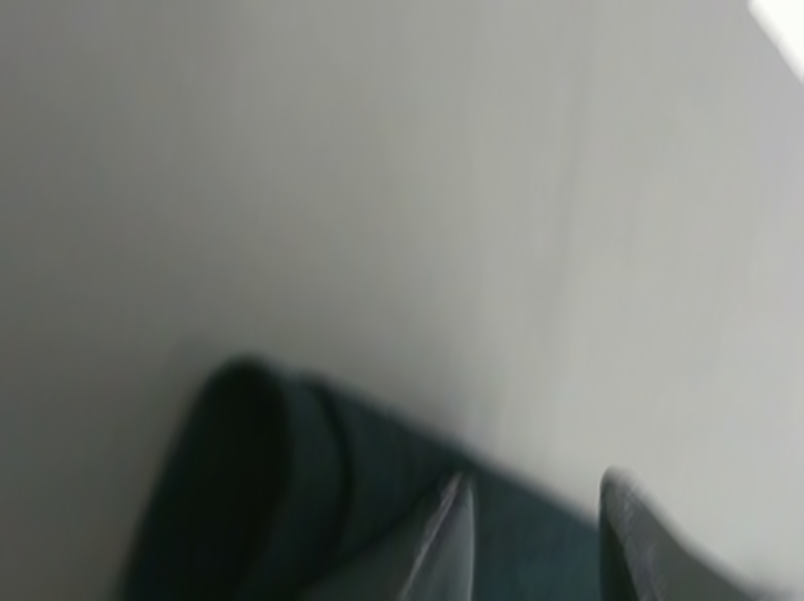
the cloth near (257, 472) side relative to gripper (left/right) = left
